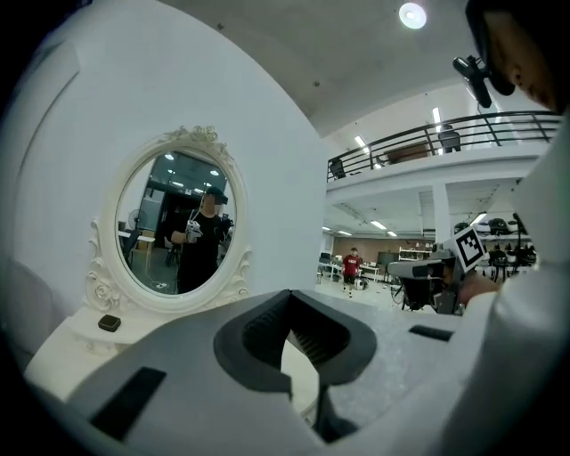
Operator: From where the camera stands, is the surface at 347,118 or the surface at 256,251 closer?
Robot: The surface at 256,251 is nearer.
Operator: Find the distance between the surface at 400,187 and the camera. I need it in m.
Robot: Depth: 1.8 metres.
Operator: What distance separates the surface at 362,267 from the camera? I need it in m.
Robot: Maybe 5.3 metres.
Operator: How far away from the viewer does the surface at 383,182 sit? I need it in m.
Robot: I'd say 2.1 metres.
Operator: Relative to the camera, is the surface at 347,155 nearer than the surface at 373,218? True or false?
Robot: true
